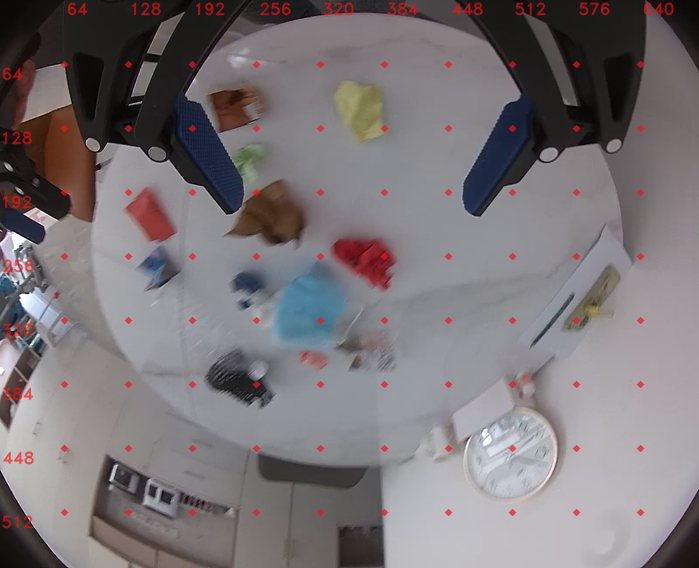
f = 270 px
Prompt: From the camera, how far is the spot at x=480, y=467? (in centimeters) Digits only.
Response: 50.6

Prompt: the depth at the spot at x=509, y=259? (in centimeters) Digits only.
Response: 34.5

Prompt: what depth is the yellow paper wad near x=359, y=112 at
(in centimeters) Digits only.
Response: 22.1

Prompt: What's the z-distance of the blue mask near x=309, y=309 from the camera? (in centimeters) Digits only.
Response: 33.3

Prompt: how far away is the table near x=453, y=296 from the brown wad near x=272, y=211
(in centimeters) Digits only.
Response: 28.0

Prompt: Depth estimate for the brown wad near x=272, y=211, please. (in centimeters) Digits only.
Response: 28.3

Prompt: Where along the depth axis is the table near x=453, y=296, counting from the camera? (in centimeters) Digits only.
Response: 38.4

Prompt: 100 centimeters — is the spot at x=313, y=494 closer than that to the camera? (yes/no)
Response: no

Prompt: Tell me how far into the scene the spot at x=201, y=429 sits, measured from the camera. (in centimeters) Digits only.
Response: 169.4

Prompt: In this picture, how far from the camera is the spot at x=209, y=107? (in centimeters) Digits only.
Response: 22.4

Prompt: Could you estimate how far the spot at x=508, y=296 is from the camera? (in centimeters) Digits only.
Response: 38.6

